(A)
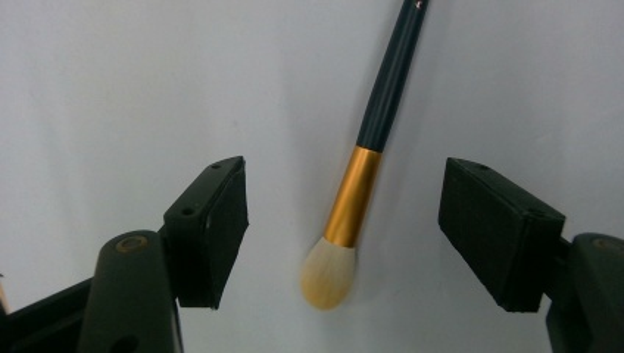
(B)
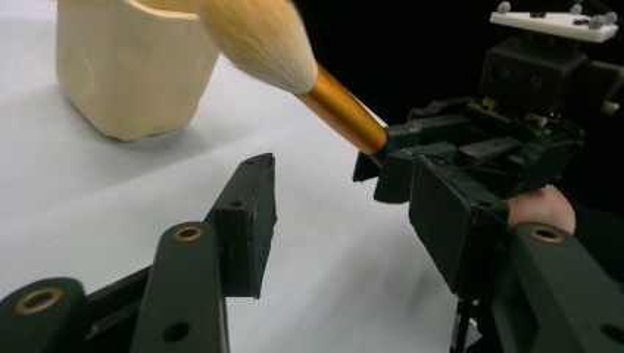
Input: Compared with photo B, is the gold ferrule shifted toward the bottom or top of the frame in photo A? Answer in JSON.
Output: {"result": "bottom"}
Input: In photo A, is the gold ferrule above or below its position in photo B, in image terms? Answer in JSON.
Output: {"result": "below"}
